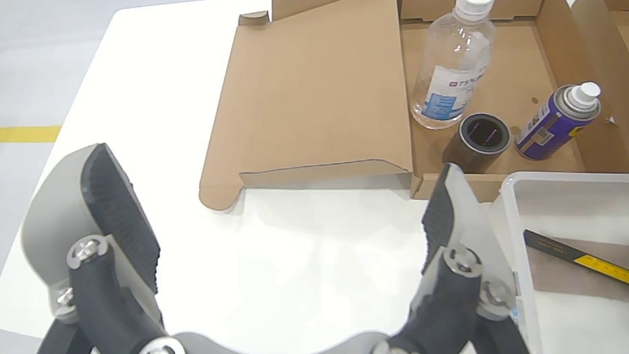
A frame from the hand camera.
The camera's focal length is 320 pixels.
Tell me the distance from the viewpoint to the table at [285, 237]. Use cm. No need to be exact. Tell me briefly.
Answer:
About 39 cm.
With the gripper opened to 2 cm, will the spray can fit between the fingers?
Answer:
no
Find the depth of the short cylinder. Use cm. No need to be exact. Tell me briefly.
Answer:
35 cm from the camera.
